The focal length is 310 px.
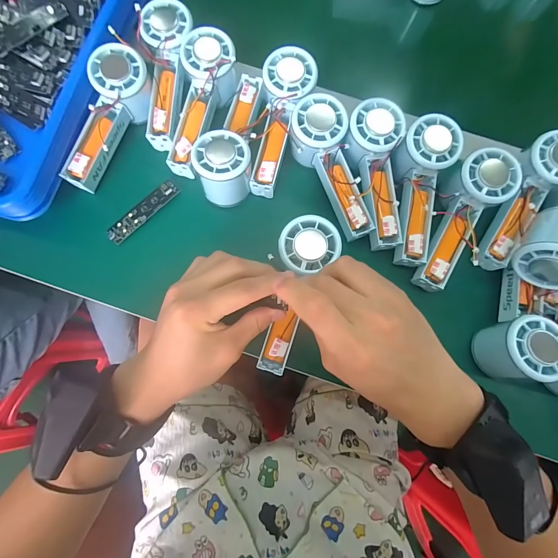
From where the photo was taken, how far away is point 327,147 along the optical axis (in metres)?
0.323

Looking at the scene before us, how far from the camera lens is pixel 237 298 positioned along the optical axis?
9.06 inches

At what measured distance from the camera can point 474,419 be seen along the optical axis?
0.716 ft

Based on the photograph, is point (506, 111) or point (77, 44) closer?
point (77, 44)

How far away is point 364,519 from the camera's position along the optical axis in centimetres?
40.2

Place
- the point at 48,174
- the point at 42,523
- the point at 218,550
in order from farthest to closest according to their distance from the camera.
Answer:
1. the point at 218,550
2. the point at 48,174
3. the point at 42,523

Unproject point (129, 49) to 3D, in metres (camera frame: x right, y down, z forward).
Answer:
(-0.156, -0.239, 0.323)

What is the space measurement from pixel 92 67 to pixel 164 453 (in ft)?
1.569

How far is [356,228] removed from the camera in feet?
1.063

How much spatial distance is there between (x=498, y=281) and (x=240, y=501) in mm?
422

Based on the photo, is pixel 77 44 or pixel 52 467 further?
pixel 77 44

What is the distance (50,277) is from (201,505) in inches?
14.94

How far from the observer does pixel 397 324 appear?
20.2 centimetres

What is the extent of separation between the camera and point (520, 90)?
937mm

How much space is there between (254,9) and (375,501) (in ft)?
3.813

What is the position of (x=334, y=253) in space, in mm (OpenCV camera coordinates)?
(52, -24, 287)

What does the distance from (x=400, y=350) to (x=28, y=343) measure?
2.073 feet

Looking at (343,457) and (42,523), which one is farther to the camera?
(343,457)

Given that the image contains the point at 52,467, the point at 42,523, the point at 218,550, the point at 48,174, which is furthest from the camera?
the point at 218,550

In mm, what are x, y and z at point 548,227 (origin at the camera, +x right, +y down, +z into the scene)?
(249, -47, 285)

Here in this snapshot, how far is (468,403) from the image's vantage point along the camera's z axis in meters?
0.219

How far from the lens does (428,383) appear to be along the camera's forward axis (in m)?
0.216

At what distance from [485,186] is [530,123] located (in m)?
0.925
